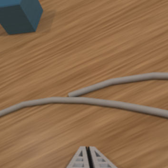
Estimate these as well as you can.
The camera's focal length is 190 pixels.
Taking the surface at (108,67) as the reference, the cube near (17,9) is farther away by 3.5 centimetres.
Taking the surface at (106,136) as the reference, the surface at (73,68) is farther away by 5.2 centimetres.
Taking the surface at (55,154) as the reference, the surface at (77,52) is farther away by 6.1 centimetres.
